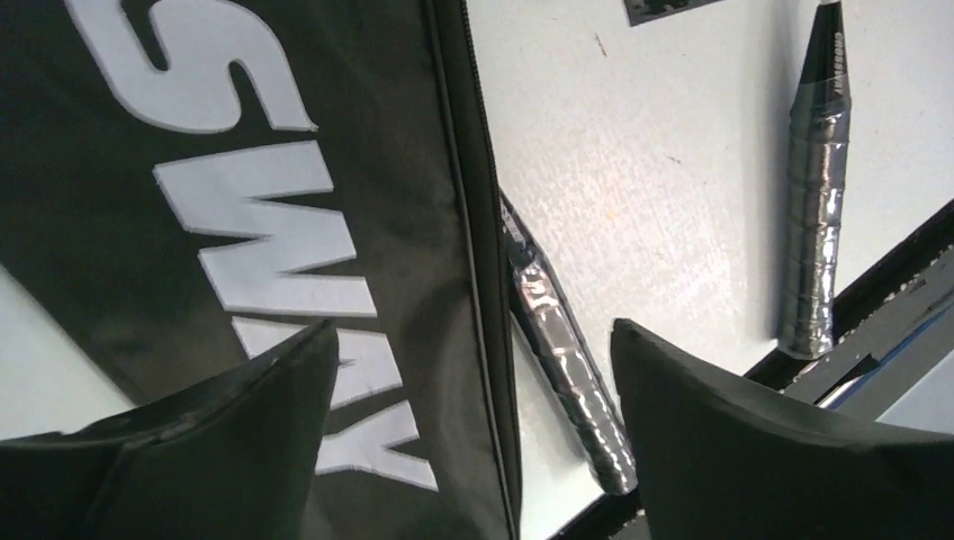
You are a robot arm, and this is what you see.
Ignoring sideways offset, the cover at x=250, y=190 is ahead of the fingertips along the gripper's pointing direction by 41 mm.
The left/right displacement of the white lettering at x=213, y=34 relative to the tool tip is 80 mm left.
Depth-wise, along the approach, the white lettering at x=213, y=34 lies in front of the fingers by 69 mm.
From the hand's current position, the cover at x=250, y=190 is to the left.
